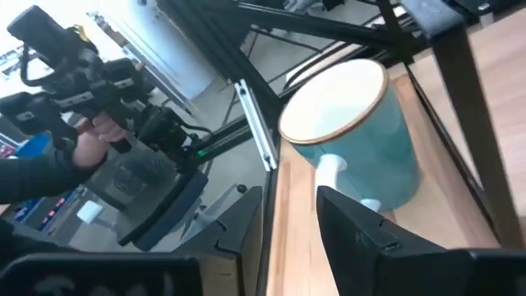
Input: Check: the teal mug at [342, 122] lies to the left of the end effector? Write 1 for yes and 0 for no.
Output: 0
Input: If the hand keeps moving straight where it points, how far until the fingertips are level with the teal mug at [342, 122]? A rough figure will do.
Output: Roughly 0.09 m.
